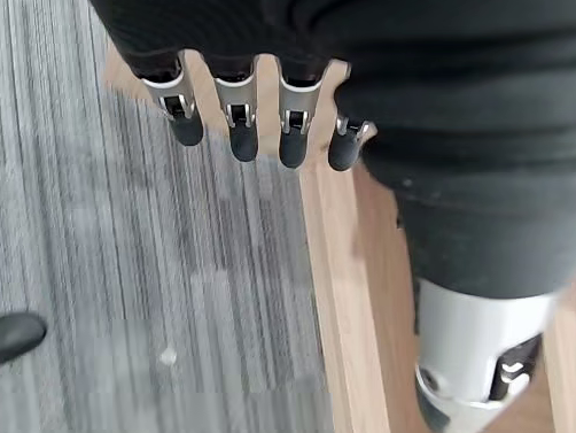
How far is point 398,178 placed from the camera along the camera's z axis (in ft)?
0.205

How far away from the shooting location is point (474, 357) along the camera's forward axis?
70 millimetres

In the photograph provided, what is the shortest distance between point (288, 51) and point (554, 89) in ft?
0.163

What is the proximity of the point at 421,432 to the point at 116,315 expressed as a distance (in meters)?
0.709

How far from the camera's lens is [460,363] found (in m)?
0.072

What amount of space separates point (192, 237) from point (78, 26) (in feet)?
1.284

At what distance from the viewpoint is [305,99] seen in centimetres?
14.7

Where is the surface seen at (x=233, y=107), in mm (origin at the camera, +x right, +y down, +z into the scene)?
(-23, -45, 154)

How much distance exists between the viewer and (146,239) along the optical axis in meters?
0.614

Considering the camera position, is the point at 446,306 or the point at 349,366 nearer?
the point at 446,306

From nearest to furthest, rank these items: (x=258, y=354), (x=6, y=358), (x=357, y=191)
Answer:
(x=6, y=358)
(x=258, y=354)
(x=357, y=191)

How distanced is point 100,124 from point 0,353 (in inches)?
14.80

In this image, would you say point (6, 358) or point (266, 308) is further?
point (266, 308)

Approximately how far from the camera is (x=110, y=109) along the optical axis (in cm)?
61.8

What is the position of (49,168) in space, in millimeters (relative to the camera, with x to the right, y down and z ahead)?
(-368, -74, 551)

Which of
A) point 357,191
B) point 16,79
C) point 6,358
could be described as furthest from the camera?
point 357,191

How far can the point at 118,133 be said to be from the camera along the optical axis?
618 mm

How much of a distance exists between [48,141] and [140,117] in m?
0.153

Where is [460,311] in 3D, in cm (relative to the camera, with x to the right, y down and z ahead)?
(3.1, 1.7, 6.6)

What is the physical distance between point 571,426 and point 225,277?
0.539 m

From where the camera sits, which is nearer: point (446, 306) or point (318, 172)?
point (446, 306)

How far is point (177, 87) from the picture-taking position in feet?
0.440

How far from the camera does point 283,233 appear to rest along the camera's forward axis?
2.558 feet
